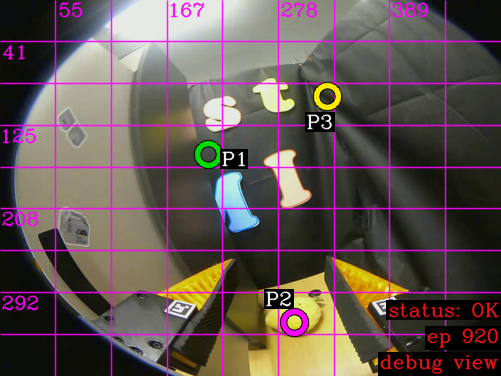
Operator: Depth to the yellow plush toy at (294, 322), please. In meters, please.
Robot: 0.382
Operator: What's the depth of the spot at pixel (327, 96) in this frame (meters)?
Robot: 0.749
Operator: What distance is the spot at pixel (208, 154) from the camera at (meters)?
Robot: 0.819
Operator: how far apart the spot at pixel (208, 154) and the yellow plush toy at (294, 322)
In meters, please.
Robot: 0.832
